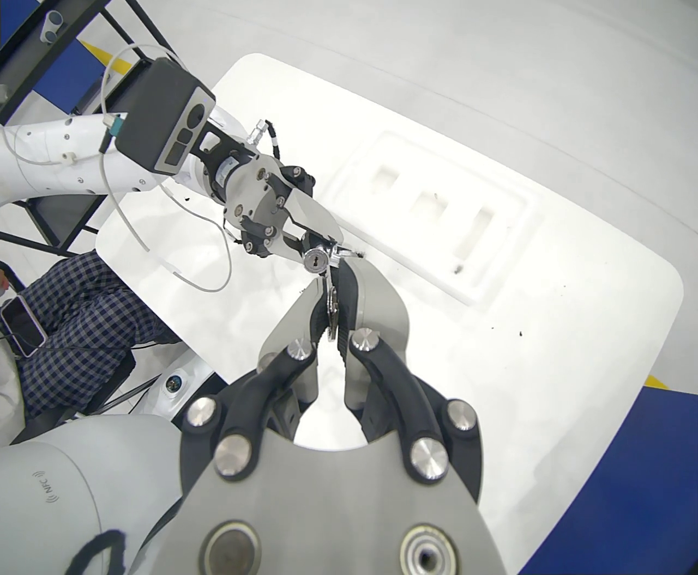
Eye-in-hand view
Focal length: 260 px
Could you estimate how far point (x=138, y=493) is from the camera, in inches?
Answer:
roughly 11.6 in
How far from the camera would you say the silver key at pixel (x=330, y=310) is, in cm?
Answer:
roughly 11.4 cm
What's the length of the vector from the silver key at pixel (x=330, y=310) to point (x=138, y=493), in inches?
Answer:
roughly 15.5 in
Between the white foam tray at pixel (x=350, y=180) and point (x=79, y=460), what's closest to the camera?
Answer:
point (x=79, y=460)
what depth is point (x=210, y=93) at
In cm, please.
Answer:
roughly 17.5 cm
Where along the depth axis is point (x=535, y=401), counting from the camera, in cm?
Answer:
roughly 38.0 cm
